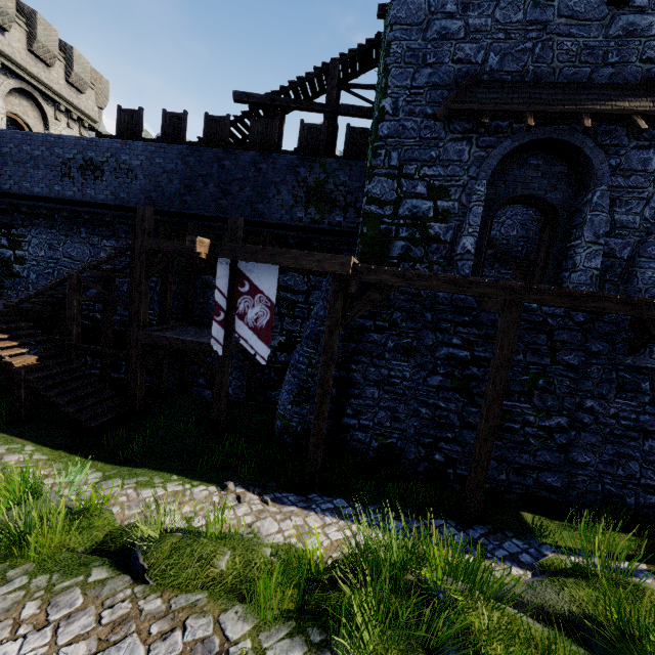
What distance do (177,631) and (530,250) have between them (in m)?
19.1

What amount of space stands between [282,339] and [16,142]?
1396 cm

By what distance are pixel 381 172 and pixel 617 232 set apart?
682cm

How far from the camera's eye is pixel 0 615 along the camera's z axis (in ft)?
11.4

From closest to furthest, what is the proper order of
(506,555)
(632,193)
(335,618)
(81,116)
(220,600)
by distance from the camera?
(335,618) < (220,600) < (506,555) < (632,193) < (81,116)

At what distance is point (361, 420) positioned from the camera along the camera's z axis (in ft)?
32.8

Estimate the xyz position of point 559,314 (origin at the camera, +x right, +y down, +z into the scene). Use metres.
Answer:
(6.59, -0.36, 9.31)

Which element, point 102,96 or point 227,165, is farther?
point 102,96

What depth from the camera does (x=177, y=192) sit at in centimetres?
1324

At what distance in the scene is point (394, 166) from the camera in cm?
1007

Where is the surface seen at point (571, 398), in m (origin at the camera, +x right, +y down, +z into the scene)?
(6.86, 2.00, 9.20)

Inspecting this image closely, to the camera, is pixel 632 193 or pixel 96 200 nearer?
pixel 632 193

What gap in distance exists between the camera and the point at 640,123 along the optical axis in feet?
26.2

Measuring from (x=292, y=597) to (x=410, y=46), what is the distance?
13.0 m

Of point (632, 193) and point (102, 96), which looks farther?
point (102, 96)

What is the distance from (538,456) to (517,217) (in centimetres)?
1239

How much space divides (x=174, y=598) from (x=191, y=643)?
2.08 feet

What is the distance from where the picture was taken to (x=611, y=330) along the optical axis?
29.7 feet

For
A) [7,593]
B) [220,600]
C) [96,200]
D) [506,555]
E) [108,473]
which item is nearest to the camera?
[220,600]

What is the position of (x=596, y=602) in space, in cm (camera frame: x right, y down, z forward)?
(296, 303, 361)

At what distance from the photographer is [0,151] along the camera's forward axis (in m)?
14.0

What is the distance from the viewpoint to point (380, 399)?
9.95m

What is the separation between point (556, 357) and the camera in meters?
9.30
